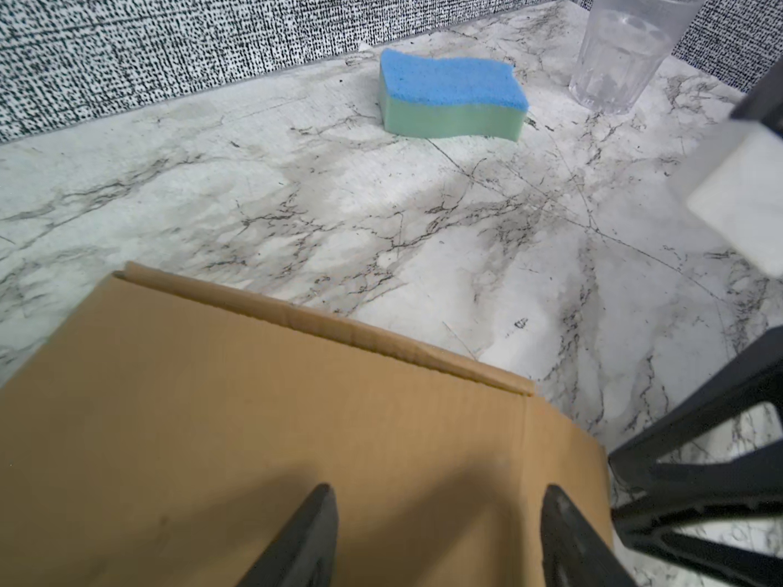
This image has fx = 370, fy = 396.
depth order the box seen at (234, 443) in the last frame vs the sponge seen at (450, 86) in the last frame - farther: The sponge.
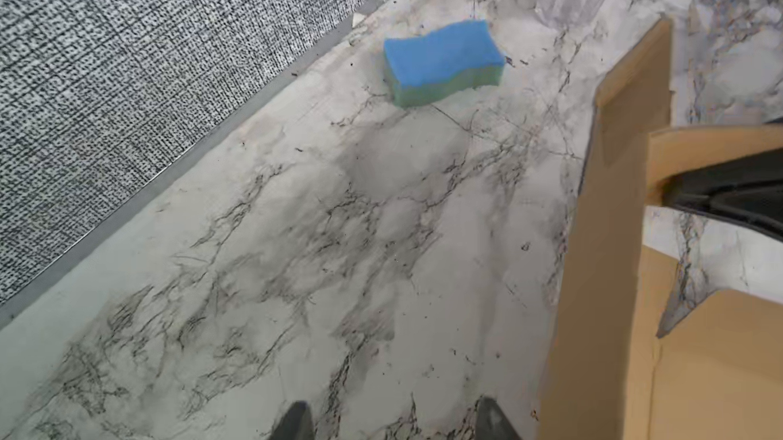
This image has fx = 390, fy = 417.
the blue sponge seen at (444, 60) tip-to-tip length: 11.4 cm.
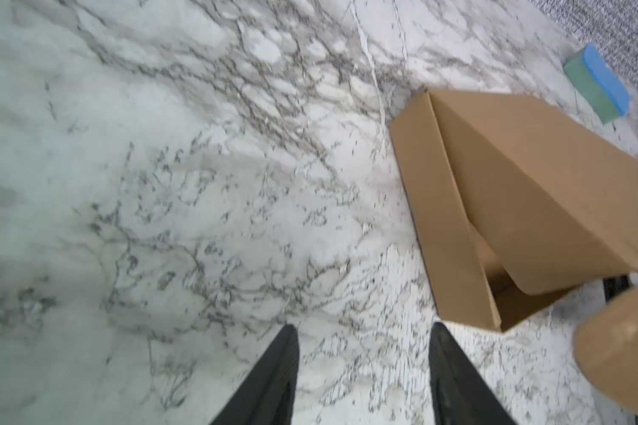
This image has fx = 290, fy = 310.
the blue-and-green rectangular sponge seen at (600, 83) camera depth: 43.2 cm.
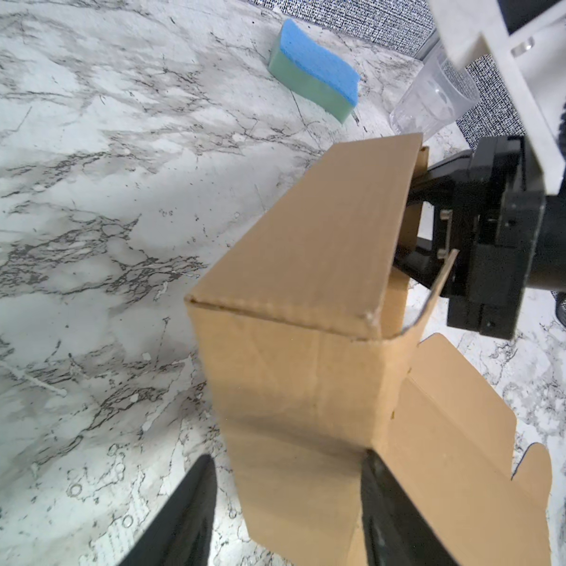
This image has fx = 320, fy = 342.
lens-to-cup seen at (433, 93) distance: 40.2 cm.
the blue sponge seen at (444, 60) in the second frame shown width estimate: 6.2 cm.
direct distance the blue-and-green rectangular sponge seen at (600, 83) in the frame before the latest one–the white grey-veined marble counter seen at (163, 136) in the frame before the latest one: 55.7 cm.
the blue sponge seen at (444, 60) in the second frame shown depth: 37.3 cm.
